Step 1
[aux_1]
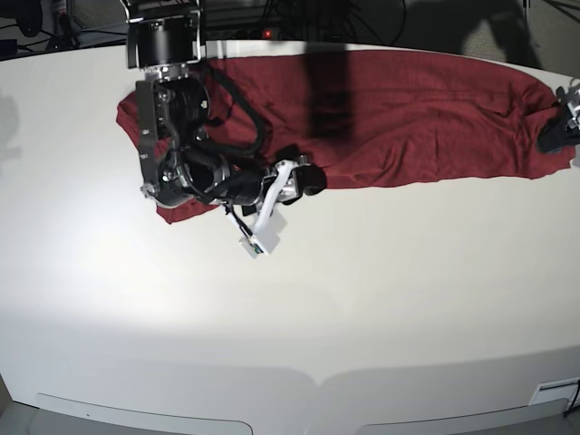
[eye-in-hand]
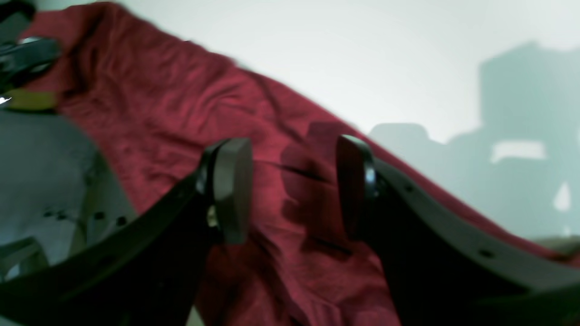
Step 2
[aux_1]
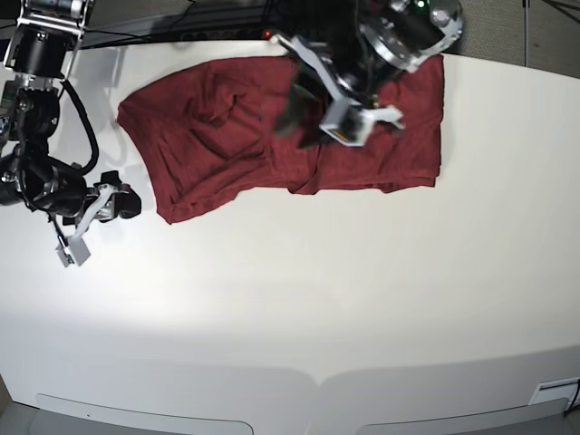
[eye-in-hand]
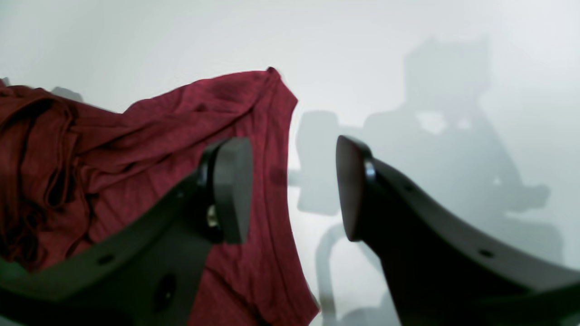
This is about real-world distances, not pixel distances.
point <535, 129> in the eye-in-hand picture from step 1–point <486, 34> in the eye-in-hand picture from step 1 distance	0.057 meters
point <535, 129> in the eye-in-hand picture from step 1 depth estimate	0.123 meters
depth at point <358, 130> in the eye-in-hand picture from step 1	0.163 meters
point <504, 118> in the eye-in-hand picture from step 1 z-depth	0.129 meters
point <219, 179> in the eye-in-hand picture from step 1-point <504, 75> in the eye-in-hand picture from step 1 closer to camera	point <219, 179> in the eye-in-hand picture from step 1
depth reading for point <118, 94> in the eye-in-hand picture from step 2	0.245 meters
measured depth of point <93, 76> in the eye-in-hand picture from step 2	0.251 meters
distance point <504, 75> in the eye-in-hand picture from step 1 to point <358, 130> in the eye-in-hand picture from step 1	0.080 meters
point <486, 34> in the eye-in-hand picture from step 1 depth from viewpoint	0.135 meters
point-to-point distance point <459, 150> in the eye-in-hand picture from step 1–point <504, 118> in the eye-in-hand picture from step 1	0.026 meters
